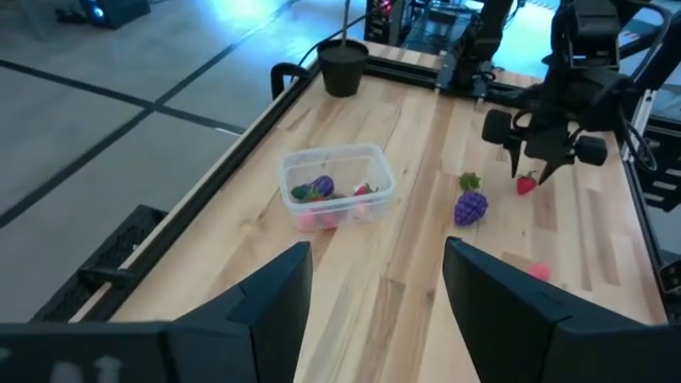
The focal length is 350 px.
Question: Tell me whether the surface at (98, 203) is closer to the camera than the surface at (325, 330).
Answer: nope

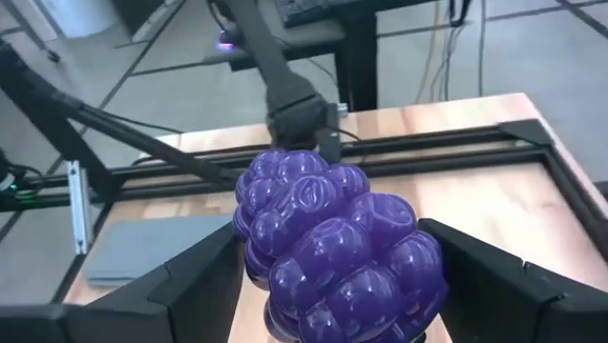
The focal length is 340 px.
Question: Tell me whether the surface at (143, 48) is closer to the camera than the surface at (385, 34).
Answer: nope

